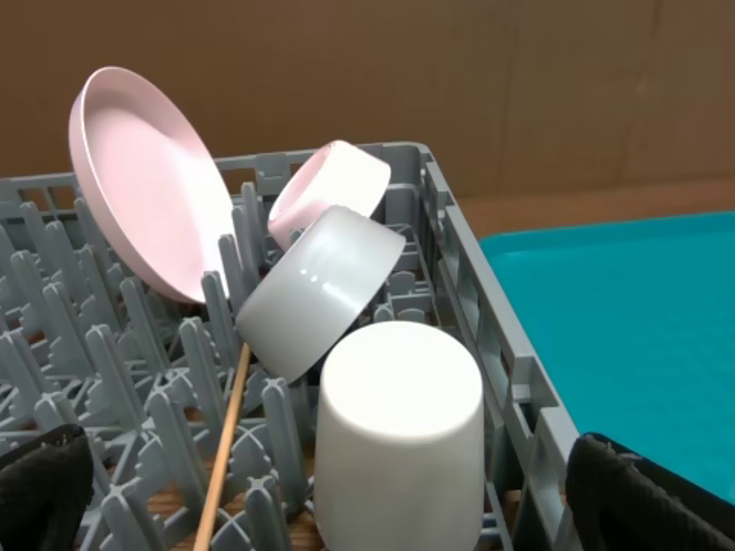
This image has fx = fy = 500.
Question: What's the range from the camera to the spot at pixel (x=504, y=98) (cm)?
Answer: 55.8

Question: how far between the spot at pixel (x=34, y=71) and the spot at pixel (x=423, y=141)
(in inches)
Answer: 17.2

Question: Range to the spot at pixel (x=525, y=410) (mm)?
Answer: 217

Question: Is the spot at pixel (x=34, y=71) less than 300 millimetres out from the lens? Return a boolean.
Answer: false

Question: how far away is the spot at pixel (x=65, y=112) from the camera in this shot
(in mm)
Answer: 540

